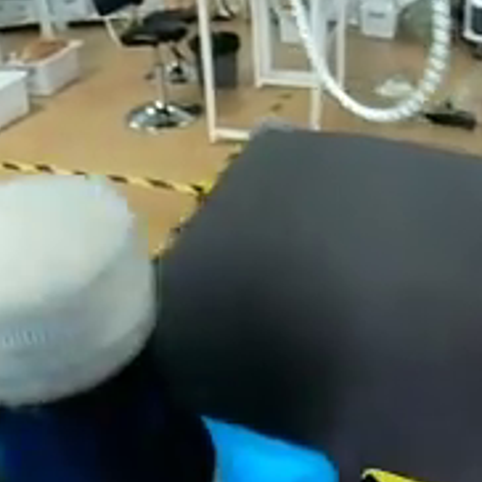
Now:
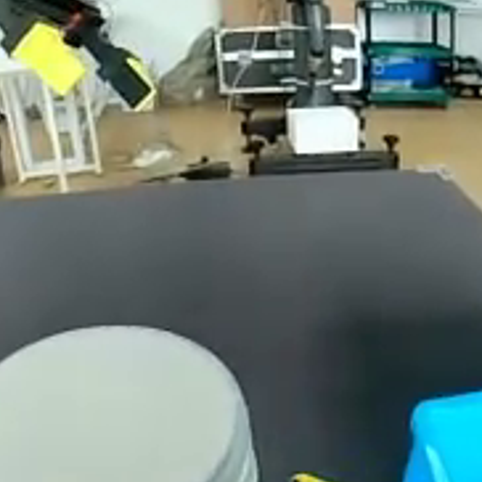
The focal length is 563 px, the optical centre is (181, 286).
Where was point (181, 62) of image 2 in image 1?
out of view
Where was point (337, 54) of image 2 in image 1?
out of view
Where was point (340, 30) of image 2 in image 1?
out of view
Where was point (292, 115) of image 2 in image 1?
out of view
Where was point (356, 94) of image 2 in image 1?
out of view
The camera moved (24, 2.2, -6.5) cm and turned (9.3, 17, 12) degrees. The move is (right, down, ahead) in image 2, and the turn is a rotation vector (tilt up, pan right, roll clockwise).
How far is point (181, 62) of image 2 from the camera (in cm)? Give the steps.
Same point in image 1: out of view, so can't triangulate
Depth by eye ≈ 394.3 cm
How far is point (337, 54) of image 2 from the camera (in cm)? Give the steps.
Same point in image 1: out of view, so can't triangulate
Depth by eye ≈ 330.0 cm
